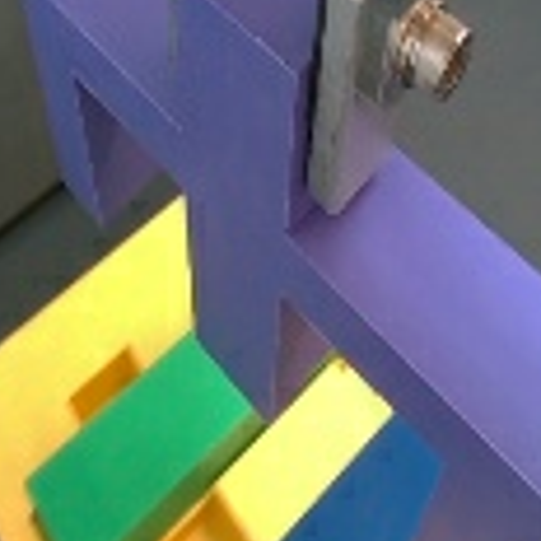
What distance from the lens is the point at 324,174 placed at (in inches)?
5.41

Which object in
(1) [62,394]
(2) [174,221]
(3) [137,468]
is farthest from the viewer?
(2) [174,221]

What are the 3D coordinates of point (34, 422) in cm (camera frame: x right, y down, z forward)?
(-10.2, 4.9, 31.1)

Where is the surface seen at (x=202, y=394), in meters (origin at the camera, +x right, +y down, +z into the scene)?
(-0.028, 0.037, 0.297)

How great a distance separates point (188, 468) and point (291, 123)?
17.5 cm

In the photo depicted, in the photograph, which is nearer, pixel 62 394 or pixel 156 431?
pixel 156 431

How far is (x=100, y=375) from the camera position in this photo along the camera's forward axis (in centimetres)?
32.8

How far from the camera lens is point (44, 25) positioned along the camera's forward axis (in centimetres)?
19.1

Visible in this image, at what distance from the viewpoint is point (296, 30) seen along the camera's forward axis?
129 millimetres

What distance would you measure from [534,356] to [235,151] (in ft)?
0.21

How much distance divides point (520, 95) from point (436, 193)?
364 mm

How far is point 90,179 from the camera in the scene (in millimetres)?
226

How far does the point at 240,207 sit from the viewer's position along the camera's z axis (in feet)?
0.53

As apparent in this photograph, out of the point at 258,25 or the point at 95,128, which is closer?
the point at 258,25

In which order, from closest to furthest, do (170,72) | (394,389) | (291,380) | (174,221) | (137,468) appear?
(394,389) < (170,72) < (291,380) < (137,468) < (174,221)

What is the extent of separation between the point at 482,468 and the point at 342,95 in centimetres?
6.0

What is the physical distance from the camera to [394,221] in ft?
0.51

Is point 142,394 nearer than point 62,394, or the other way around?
point 142,394

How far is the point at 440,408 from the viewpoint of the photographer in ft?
0.46

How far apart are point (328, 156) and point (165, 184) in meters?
0.31

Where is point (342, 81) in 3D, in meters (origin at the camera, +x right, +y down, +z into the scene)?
(0.012, -0.023, 0.120)

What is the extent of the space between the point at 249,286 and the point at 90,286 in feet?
0.60

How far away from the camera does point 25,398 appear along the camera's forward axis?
315mm
